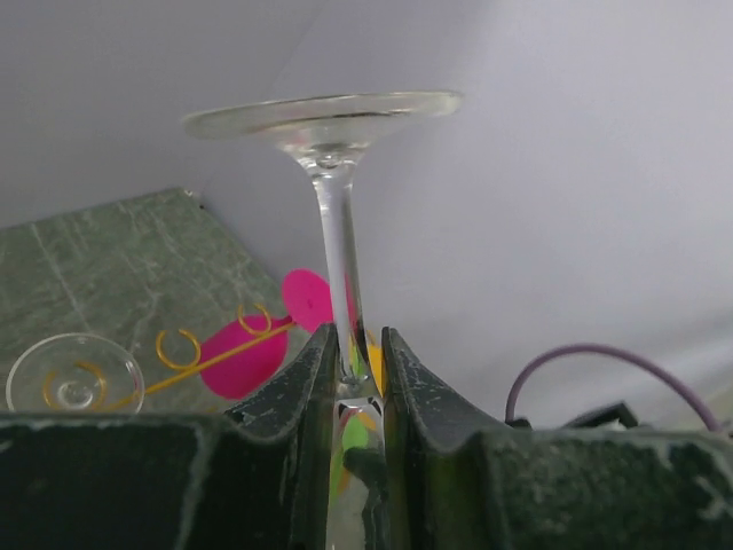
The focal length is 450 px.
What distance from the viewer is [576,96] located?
70.1 centimetres

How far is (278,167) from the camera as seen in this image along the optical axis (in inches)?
36.29

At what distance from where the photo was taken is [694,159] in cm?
67.8

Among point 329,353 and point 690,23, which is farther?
point 690,23

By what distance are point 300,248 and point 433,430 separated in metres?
0.916

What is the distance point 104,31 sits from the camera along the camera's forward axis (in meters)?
0.518

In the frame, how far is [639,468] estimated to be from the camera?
32 mm

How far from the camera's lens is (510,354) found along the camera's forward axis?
88.8 cm

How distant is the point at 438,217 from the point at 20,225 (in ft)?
2.234

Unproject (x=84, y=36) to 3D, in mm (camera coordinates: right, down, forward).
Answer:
(-319, -274, 503)

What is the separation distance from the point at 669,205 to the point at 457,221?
339 millimetres

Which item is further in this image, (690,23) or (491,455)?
(690,23)

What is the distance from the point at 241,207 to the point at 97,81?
0.435 meters

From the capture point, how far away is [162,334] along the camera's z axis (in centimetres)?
71.2

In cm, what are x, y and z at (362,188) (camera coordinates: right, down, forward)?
(-0.6, -17.4, 87.4)

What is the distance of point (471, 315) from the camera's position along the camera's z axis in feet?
2.915

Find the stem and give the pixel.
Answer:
(333, 219)

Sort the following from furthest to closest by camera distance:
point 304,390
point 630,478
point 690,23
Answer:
1. point 690,23
2. point 304,390
3. point 630,478
